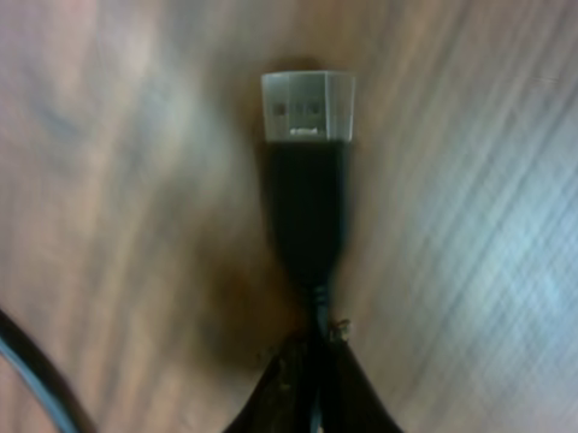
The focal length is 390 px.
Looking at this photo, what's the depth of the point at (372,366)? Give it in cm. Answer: Roughly 9.7 centimetres.
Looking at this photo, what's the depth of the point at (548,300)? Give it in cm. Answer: Roughly 8.4 centimetres.
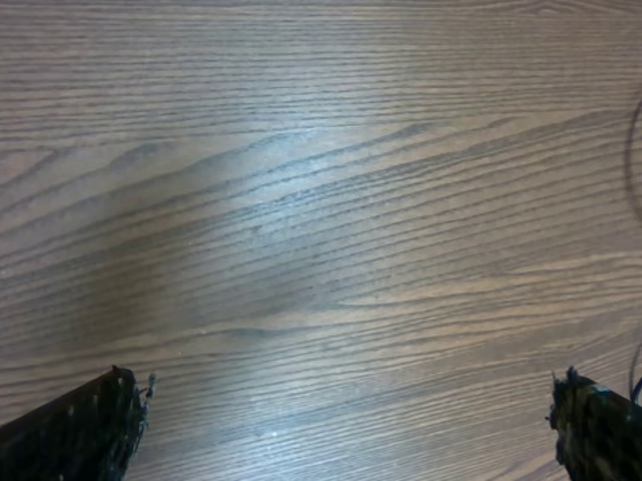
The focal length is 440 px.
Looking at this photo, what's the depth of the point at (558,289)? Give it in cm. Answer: Roughly 34.5 centimetres.
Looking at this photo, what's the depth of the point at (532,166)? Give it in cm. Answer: Roughly 33.2 centimetres.
